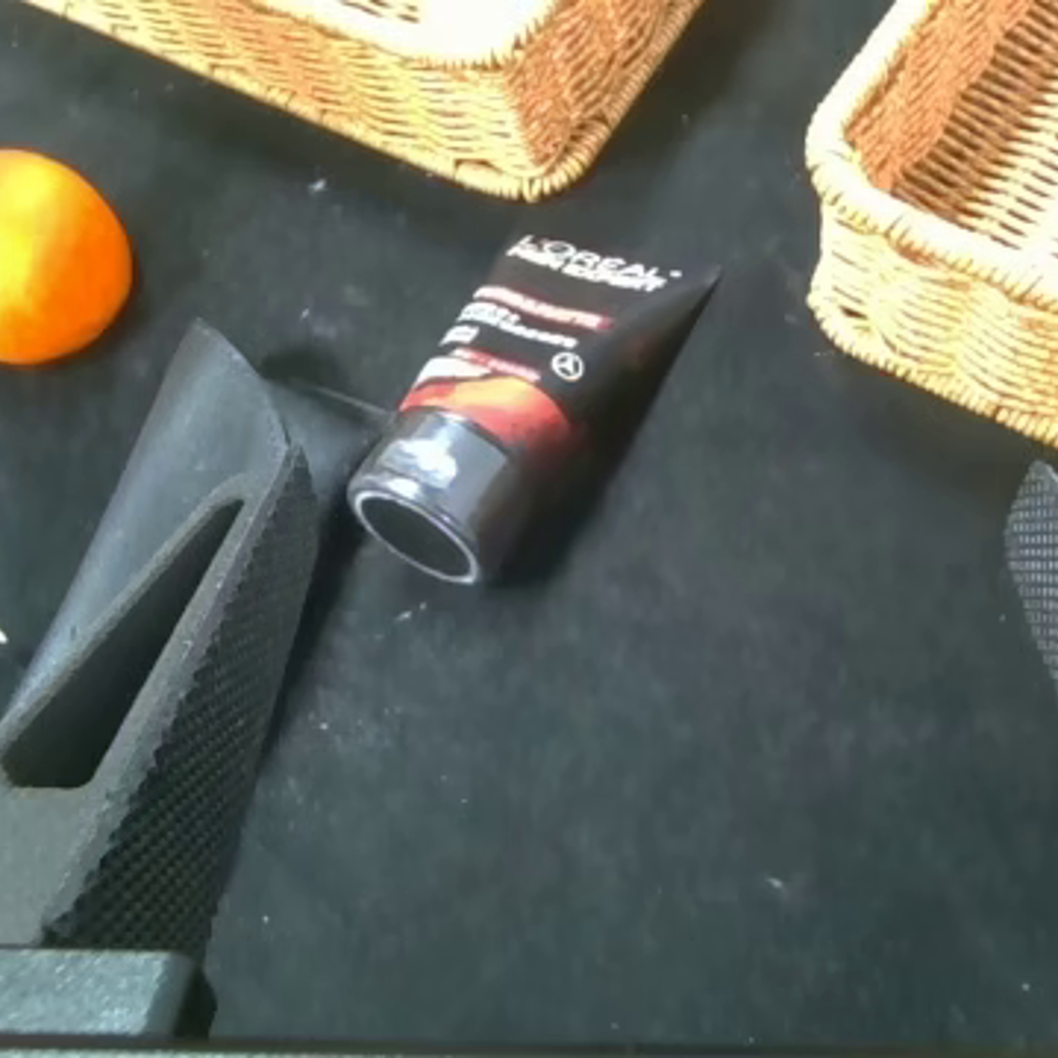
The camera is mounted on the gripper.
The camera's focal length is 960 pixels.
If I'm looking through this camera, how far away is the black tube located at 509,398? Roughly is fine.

27 cm or so.

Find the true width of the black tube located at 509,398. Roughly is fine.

Approximately 6 cm.

